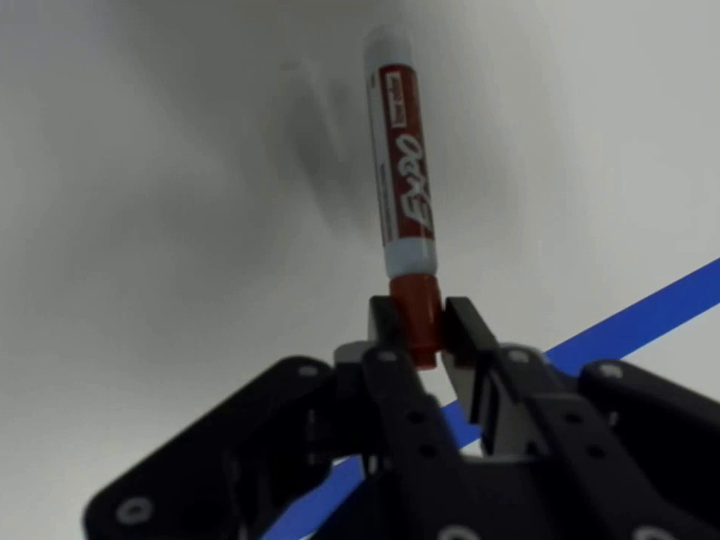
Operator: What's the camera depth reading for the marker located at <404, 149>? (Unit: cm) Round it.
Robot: Approx. 18 cm.
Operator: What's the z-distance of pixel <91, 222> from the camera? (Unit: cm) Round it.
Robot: Approx. 19 cm.
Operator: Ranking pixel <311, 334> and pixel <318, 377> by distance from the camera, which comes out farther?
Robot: Pixel <311, 334>.
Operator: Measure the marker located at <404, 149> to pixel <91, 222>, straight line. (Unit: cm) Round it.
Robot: Approx. 11 cm.
